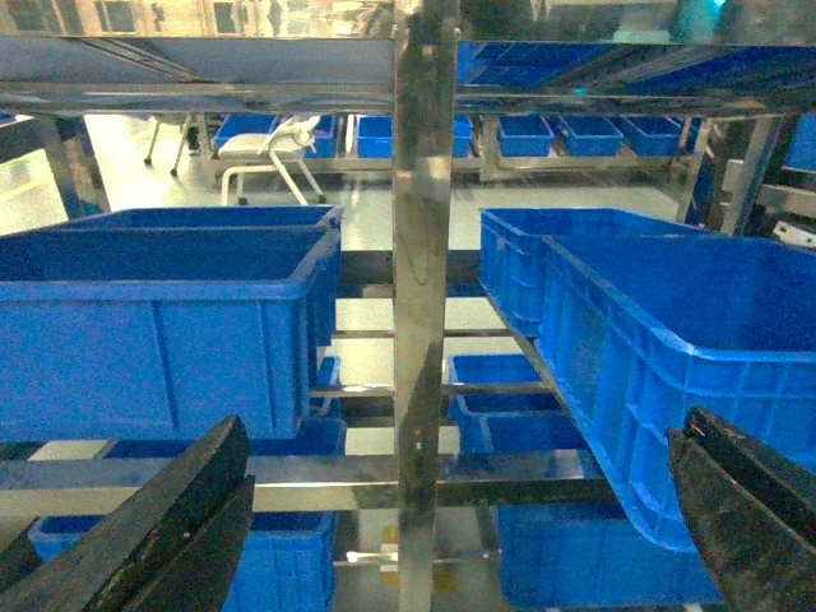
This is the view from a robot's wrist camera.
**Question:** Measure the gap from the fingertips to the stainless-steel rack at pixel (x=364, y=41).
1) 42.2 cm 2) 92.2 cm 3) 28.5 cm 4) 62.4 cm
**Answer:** 3

